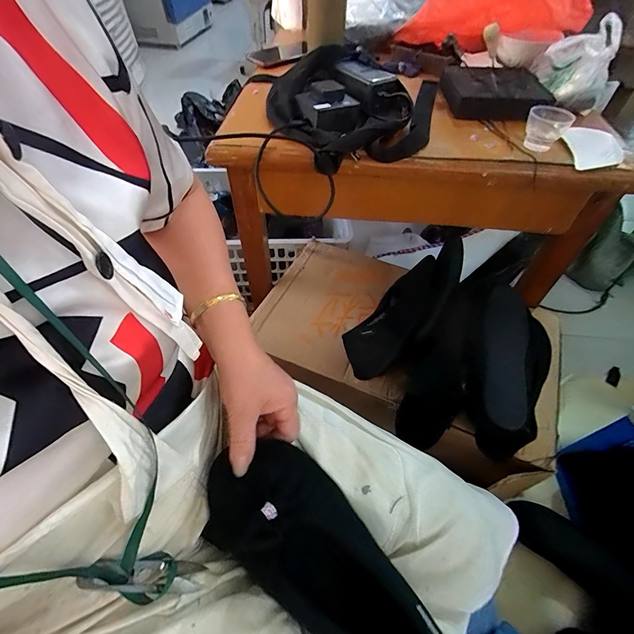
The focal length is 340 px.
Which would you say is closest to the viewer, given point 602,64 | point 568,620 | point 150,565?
point 150,565

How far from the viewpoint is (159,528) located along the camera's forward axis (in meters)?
0.293

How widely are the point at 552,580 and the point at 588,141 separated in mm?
751

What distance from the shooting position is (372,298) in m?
0.683

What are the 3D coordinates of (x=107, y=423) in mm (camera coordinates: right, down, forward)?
(-120, 61, 196)

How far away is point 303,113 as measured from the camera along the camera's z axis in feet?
1.667

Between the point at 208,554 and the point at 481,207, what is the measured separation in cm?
56.2

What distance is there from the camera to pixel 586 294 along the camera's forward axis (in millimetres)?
1077

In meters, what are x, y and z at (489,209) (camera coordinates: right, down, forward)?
(0.263, -0.164, 0.523)

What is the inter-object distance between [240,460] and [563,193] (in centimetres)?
53.4

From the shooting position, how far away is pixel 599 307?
40.78 inches

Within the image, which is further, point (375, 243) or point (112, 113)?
point (375, 243)

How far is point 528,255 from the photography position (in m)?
0.980

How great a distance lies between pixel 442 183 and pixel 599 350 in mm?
911

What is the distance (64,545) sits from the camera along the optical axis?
0.736 ft

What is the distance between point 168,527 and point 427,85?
0.761 meters

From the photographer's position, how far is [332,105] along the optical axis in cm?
49.7

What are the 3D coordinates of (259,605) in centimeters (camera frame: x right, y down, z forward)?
(-5.1, 25.4, 30.2)

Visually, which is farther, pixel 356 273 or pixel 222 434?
pixel 356 273

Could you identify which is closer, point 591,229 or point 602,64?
point 602,64

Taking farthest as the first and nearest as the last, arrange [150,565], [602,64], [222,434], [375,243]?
1. [375,243]
2. [602,64]
3. [222,434]
4. [150,565]

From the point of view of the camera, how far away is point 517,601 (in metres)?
0.635

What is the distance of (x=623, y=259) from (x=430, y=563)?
1.192 meters
